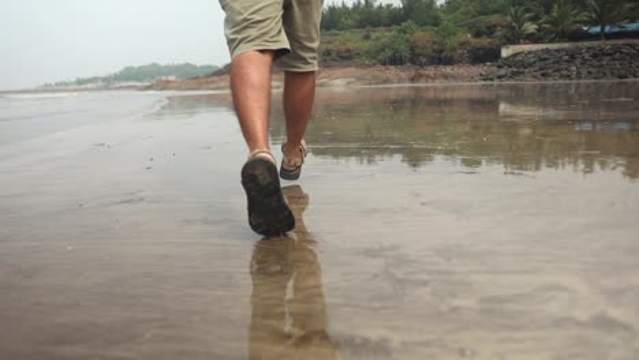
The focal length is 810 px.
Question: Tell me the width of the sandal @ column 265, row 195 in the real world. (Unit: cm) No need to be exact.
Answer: Maybe 11 cm.

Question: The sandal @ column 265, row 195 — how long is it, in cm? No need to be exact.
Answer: around 27 cm

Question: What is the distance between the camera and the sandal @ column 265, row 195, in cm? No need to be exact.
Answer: 258 cm from the camera.

